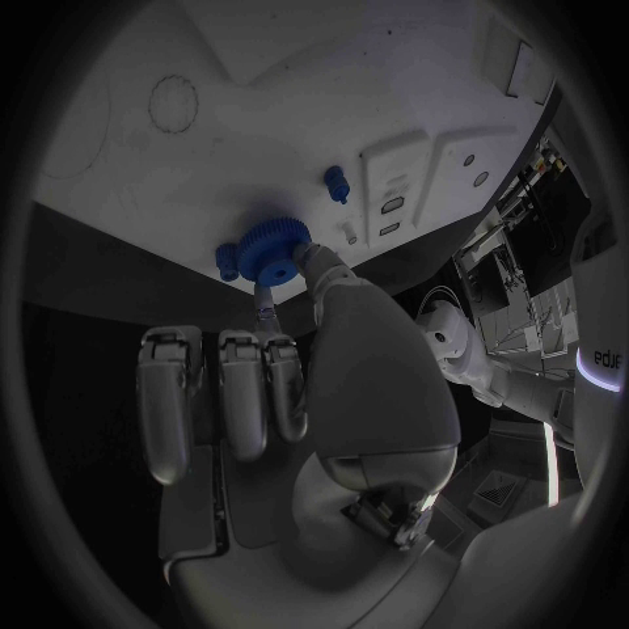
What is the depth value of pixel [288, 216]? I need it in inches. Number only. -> 5.2
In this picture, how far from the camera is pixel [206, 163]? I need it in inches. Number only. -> 2.8
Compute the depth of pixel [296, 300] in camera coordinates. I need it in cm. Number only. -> 31.4
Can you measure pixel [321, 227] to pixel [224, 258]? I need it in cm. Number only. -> 9.0
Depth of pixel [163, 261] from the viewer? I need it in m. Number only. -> 0.116
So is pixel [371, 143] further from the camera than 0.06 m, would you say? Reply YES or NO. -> YES
